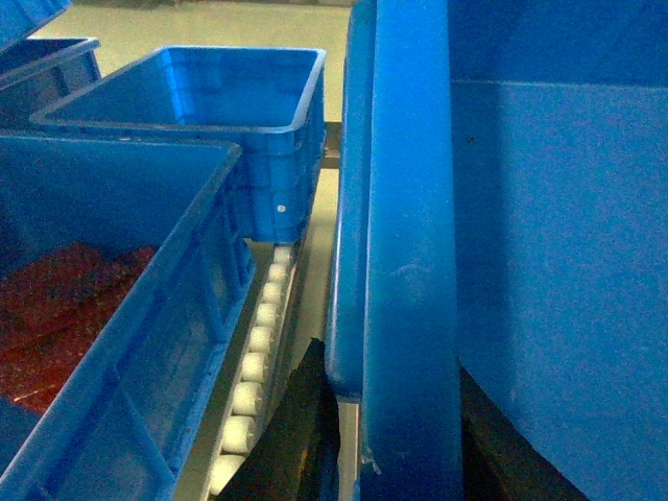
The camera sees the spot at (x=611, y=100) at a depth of 28.0 centimetres.
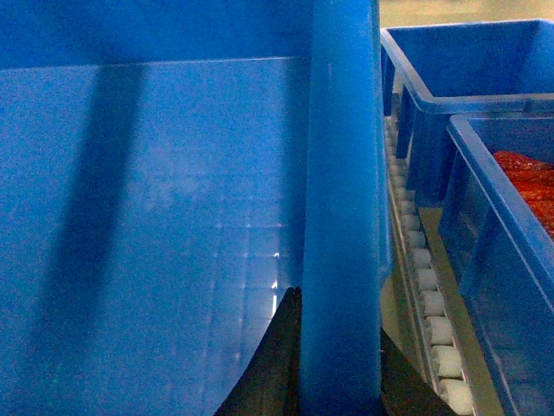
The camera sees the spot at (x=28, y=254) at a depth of 25.8 centimetres.
